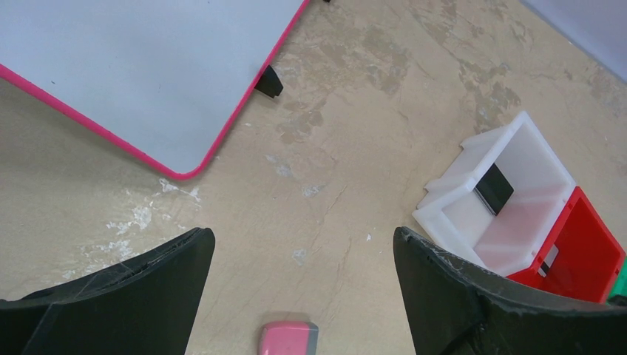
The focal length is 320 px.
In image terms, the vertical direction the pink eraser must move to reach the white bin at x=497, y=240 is up.
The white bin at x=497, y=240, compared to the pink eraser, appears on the right side in the image.
